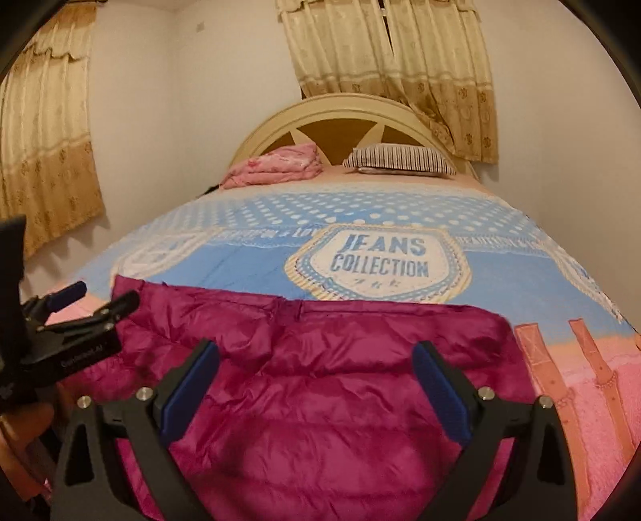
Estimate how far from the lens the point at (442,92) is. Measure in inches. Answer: Around 43.3 inches
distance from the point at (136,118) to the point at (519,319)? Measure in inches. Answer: Around 92.9 inches
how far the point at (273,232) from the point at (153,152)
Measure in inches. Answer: Around 71.6 inches
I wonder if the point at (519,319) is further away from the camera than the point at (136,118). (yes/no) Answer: No
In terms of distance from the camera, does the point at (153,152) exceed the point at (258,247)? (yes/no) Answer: Yes
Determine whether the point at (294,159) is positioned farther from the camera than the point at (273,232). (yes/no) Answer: Yes
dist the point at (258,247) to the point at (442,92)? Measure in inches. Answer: Around 62.5 inches
